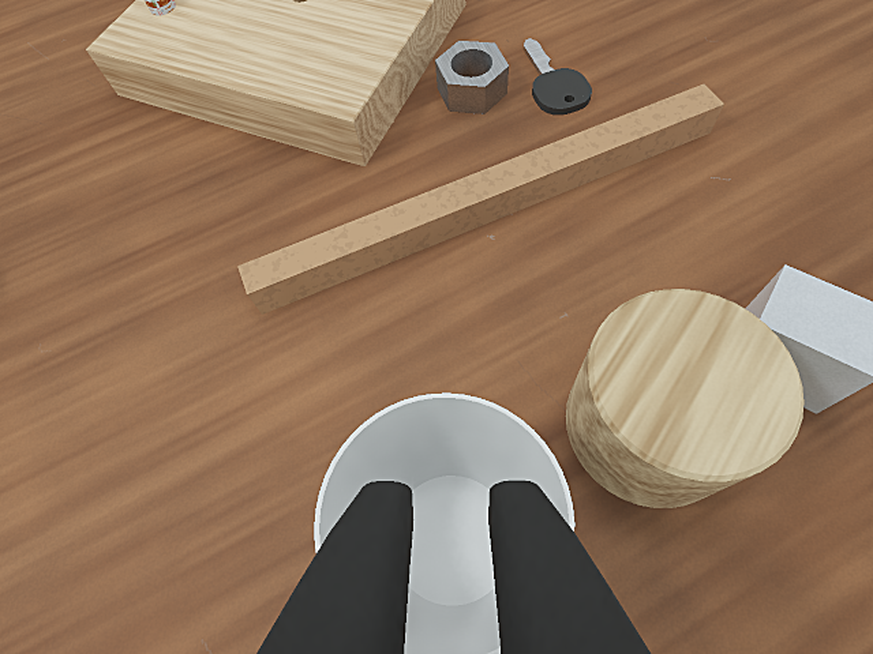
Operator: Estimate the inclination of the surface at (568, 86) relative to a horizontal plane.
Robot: 0°
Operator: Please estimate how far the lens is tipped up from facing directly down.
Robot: 27°
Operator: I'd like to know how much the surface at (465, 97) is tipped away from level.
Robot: 90°
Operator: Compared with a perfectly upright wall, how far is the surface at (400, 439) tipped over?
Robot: 11°
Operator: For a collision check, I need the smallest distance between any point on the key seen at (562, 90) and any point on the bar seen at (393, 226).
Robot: 0.02 m
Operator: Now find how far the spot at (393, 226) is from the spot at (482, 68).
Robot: 0.09 m
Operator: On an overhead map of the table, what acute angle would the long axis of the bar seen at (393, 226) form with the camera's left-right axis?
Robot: 24°
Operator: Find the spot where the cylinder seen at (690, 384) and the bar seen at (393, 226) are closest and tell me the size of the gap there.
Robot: 0.06 m
